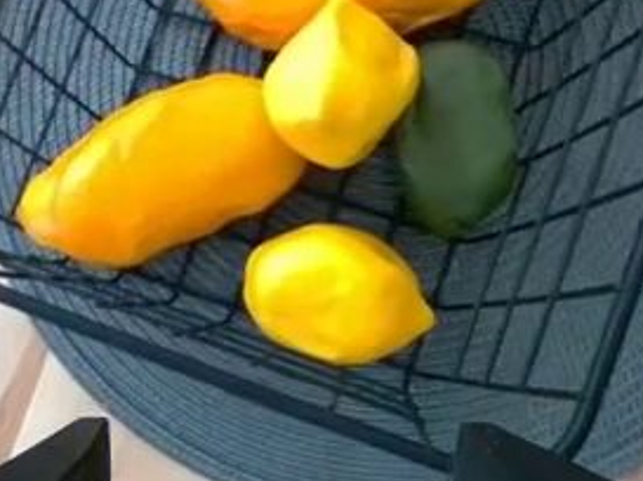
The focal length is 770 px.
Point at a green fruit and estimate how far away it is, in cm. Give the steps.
Pixel: (455, 128)
Opposite edges: (456, 43), (456, 234)
Size in pixels = 234 - 43 = 191 px
Real size ≈ 6.7 cm
Distance = focal length * real size / size in pixels = 770 * 6.7 / 191 = 27.0 cm
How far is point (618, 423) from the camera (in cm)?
29.1
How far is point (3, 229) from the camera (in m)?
0.335
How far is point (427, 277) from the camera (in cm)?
30.6
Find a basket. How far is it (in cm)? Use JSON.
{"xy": [38, 22], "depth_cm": 34.0}
